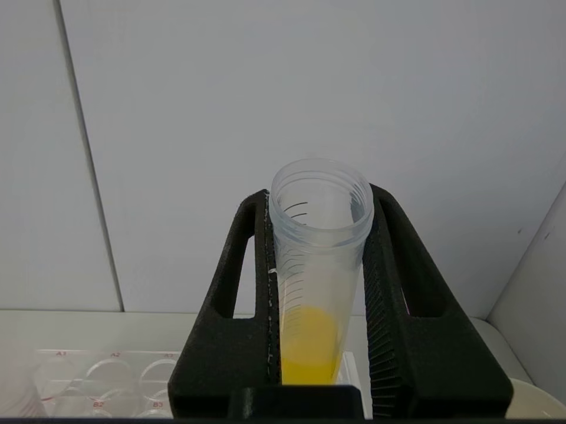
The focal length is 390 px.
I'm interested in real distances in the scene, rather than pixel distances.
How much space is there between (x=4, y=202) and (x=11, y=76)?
11.0cm

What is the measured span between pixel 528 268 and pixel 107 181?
0.398m

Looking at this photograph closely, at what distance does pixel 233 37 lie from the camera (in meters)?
0.252

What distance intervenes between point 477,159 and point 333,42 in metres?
0.155

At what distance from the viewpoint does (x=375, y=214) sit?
0.112 m

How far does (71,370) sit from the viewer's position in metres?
0.294

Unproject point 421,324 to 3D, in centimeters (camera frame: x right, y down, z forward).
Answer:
(2.8, 2.3, 7.8)

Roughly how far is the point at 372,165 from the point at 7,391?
353 mm

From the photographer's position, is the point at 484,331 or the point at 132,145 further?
the point at 484,331

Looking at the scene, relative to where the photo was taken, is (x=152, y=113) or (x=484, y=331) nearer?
(x=152, y=113)

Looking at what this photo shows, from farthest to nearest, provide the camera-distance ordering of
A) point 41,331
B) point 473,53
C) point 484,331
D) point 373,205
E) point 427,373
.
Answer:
1. point 484,331
2. point 41,331
3. point 473,53
4. point 373,205
5. point 427,373

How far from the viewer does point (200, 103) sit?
275 millimetres

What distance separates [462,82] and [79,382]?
36.2cm

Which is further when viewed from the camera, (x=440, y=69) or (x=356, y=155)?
(x=356, y=155)

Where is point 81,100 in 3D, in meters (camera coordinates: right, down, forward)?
(-0.140, -0.078, 0.268)

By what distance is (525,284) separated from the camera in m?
0.380

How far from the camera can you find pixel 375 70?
0.885ft

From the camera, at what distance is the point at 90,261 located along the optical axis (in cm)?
35.2

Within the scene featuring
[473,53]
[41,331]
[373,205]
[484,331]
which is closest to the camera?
[373,205]

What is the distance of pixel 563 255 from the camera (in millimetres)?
337

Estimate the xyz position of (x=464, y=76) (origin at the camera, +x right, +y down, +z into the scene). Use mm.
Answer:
(131, -98, 276)

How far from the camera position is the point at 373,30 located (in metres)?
0.255

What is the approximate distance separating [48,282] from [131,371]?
0.416ft
